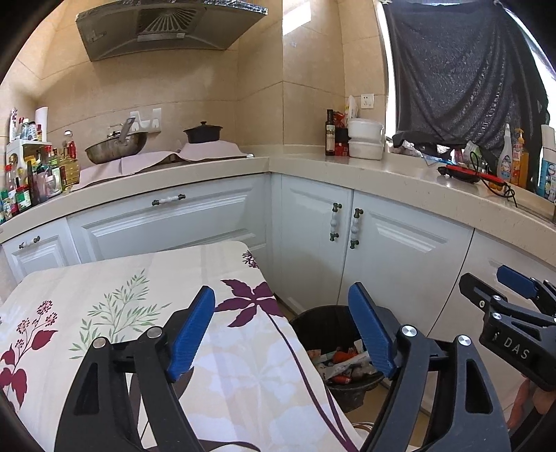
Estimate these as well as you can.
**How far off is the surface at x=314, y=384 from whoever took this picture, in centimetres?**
19 centimetres.

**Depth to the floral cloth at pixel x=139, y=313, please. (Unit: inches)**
11 inches.

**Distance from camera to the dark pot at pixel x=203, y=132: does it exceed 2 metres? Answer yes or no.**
No.

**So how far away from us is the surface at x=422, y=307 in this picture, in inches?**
17 inches.

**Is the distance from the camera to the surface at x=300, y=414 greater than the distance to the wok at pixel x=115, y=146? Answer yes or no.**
No.

